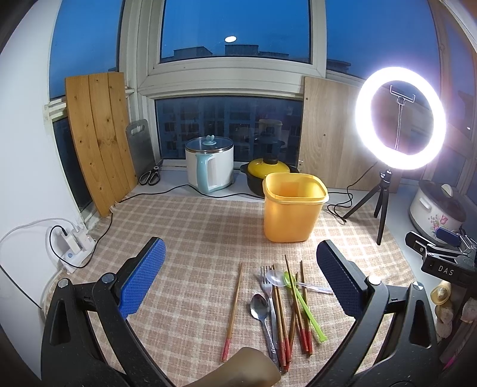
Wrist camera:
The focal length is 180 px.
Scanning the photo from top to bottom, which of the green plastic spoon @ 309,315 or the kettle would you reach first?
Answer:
The kettle
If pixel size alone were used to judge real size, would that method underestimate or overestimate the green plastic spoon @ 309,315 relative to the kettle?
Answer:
Overestimate
